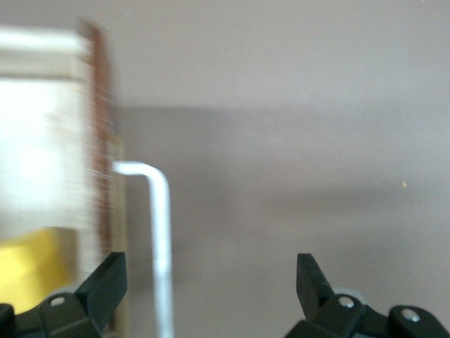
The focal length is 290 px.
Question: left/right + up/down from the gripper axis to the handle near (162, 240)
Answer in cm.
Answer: It's 7.1 centimeters to the left and 4.9 centimeters down.

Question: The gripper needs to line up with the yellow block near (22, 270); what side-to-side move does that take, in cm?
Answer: Close to 15.6 centimeters to the left.

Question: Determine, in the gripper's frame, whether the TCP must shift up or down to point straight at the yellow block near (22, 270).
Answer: Go down.

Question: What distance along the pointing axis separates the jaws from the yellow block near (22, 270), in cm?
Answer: 6.2 centimeters forward.

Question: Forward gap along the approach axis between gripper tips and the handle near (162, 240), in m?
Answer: 0.179 meters forward.

